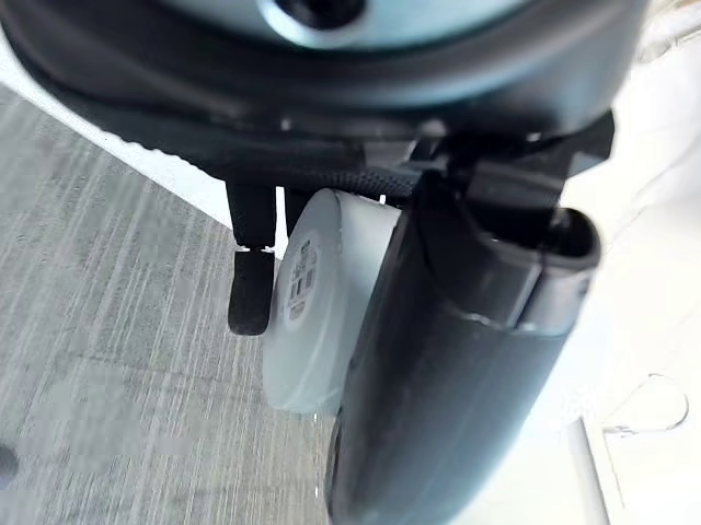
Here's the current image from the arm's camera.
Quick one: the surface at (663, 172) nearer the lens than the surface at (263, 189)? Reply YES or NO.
NO
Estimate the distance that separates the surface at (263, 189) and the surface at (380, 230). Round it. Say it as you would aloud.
six centimetres
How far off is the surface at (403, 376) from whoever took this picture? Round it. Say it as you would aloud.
six centimetres
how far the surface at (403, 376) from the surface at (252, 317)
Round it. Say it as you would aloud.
nine centimetres
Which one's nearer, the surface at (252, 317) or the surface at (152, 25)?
the surface at (152, 25)
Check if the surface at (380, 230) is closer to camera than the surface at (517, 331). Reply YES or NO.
NO
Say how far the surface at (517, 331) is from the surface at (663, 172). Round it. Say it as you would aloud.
one hundred thirty-four centimetres
